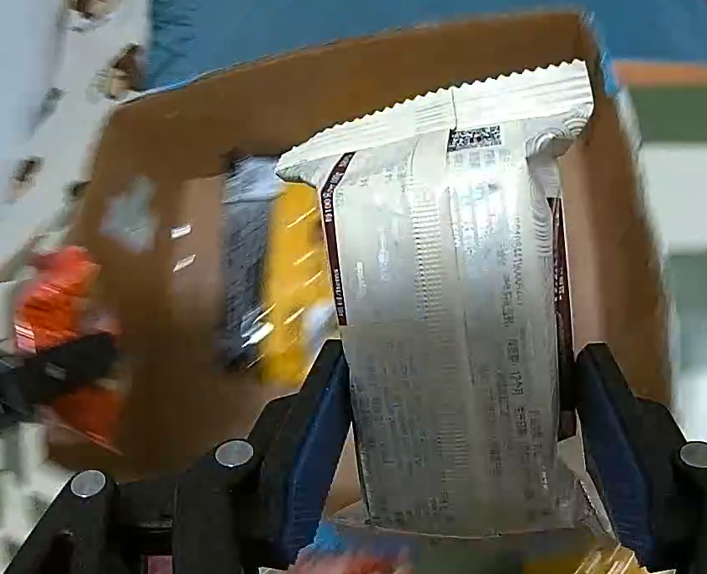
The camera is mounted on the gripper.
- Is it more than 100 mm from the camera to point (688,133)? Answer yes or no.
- Yes.
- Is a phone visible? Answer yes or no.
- No.
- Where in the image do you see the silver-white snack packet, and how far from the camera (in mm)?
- (461,304), 102 mm
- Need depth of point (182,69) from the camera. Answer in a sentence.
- The distance from the camera to point (182,69) is 1096 mm.
